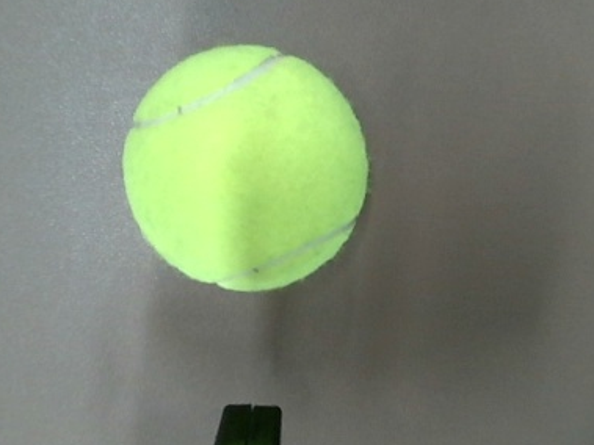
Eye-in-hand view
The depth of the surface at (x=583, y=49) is 19.8 cm.
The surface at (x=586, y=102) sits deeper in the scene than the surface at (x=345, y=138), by 2.8 cm.
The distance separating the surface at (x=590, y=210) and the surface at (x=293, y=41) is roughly 11.4 cm.
